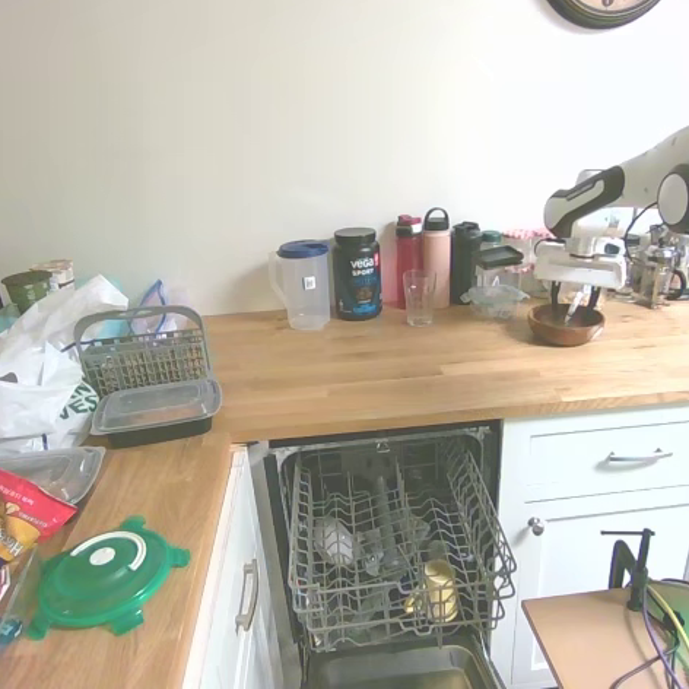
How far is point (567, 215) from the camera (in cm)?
112.4
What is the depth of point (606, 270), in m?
1.293
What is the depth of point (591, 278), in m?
1.310
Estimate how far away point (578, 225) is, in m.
1.144
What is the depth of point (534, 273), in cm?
135.4
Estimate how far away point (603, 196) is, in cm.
101.9
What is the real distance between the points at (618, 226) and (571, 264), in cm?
17.4
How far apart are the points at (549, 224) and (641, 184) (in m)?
0.232
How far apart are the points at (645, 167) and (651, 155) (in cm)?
1.9
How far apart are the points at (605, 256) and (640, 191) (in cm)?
32.0
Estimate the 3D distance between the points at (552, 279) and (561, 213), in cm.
23.5
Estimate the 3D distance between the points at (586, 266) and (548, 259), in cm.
8.3
